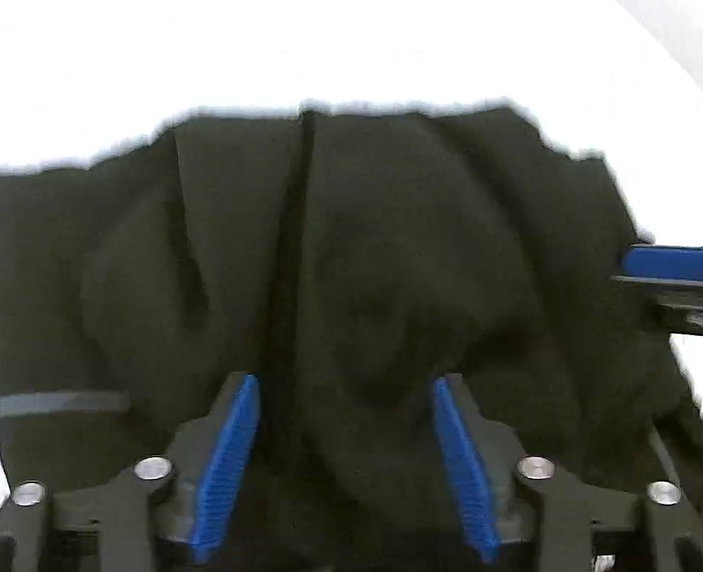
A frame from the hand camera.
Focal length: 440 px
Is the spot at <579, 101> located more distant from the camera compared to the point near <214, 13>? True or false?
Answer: true
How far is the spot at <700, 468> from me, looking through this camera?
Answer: 26.9 centimeters
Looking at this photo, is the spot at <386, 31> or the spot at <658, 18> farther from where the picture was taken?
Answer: the spot at <658, 18>
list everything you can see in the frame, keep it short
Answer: dark cloth, white surface, gripper fingers with blue pads, part of another blue and dark object
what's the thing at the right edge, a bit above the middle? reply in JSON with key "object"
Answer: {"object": "blue and dark mechanical-looking part, partly out of frame"}
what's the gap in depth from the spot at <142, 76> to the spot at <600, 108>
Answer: 17.6 centimeters
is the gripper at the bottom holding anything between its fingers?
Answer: no clear grip, fingers are open over the dark fabric
